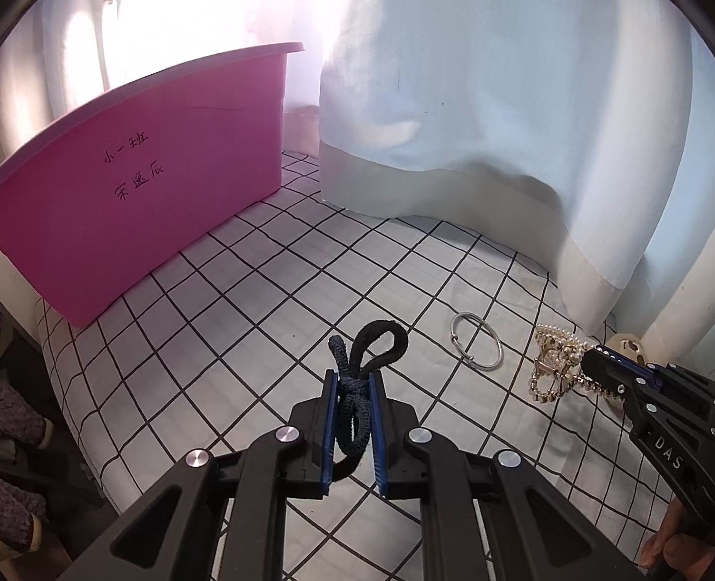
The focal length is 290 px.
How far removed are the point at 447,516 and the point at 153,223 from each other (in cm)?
28.8

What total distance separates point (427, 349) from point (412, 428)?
145 millimetres

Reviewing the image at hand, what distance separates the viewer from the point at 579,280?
222 mm

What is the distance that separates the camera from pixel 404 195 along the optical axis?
301mm

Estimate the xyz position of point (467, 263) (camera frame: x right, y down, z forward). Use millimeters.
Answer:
(112, -28, 281)

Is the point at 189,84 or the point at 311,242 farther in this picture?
the point at 311,242

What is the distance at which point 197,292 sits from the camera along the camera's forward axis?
236mm

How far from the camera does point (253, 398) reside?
0.182m

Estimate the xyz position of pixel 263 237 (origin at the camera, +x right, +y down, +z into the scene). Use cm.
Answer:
(-9.7, -5.6, 28.7)

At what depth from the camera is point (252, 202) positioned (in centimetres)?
32.0

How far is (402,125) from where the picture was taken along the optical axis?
0.779 feet

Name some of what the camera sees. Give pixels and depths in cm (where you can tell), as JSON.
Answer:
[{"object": "pink plastic tub", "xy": [139, 201], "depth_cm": 18.9}, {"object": "checked cloth", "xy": [257, 320], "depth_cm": 22.4}, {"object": "silver ring bangle", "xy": [476, 339]}]

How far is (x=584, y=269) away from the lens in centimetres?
21.2

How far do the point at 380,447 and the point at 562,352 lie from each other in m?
0.141

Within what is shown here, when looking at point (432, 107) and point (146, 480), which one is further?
point (432, 107)

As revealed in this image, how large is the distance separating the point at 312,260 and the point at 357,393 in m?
0.181

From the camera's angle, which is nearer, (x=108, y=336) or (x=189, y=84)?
(x=189, y=84)

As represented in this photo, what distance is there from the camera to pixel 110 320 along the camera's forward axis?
20.6cm
